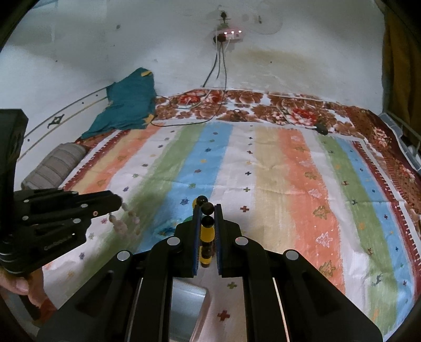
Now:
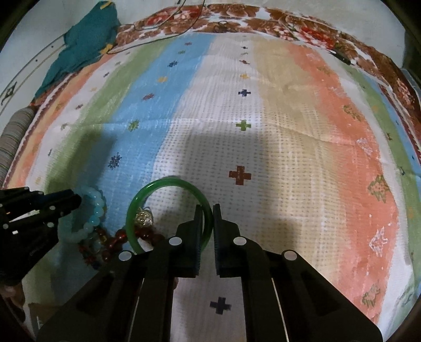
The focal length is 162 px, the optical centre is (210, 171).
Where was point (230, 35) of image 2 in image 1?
[241, 125]
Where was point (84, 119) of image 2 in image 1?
[152, 175]
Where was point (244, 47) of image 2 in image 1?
[250, 138]
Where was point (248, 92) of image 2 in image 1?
[249, 173]
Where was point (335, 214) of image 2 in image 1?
[288, 224]
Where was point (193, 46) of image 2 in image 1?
[218, 136]
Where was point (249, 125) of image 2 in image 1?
[249, 189]
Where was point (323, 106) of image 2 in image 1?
[290, 176]
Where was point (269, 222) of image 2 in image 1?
[255, 225]
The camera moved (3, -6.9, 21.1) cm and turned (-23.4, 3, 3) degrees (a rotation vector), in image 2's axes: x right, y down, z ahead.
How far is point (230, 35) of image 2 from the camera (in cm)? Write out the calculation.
Match in image 1: (241, 125)
Lens distortion: too large to triangulate
Depth ≈ 34.6 cm
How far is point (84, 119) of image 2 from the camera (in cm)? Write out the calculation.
Match in image 1: (152, 175)
Lens distortion: too large to triangulate
Depth ≈ 21.6 cm
